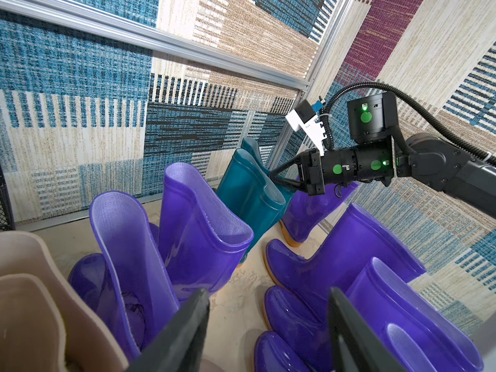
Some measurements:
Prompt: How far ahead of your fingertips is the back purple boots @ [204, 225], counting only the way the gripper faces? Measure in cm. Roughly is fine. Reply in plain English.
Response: Measured along the approach axis, the fingertips are short of the back purple boots @ [204, 225] by 14cm.

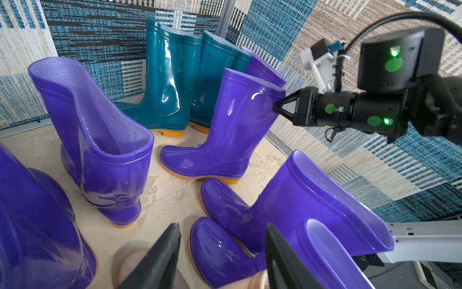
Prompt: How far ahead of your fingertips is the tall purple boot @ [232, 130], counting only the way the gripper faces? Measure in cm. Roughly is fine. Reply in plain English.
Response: Measured along the approach axis, the fingertips are short of the tall purple boot @ [232, 130] by 30cm.

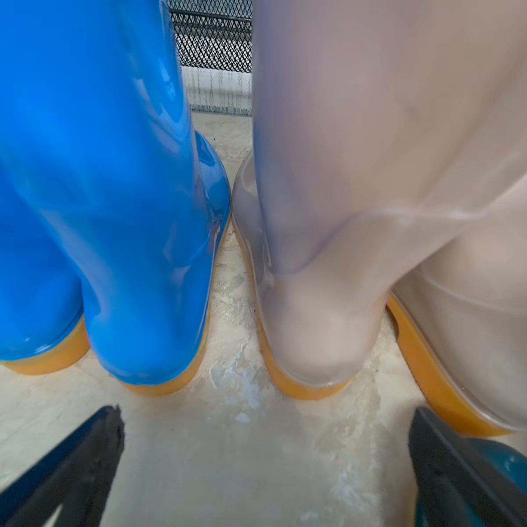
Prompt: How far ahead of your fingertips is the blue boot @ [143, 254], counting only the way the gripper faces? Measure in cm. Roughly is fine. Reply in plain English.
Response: Measured along the approach axis, the fingertips are short of the blue boot @ [143, 254] by 4cm.

